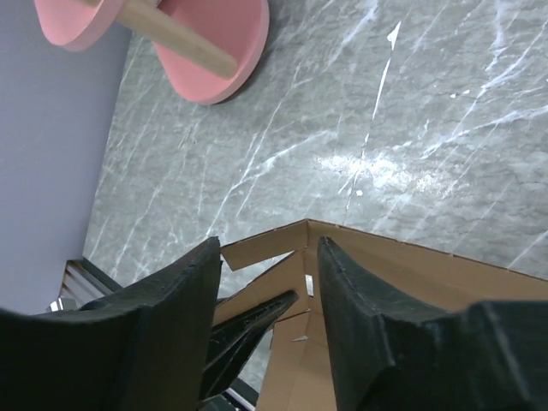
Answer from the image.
Prompt: how far between point (157, 366) and point (217, 149)
Measure in cm. Digits only.
Response: 40.8

Prompt: Straight-line distance, point (259, 214) to point (157, 109) (cm)? Digits only.
Response: 28.1

Prompt: depth of point (217, 149)
Measure in cm. Digits only.
Response: 46.2

Prompt: What's the camera's distance to point (157, 109) (cm)? Digits only.
Response: 55.1

Prompt: Between point (456, 95) and point (157, 366), which is further from where the shot was taken?
Response: point (456, 95)

Prompt: Please estimate how far point (162, 337) lies from point (61, 44). Measure in cm. Digits only.
Response: 35.9

Prompt: How far away from the viewer does point (61, 44) sit (cm)? Digits only.
Response: 32.2

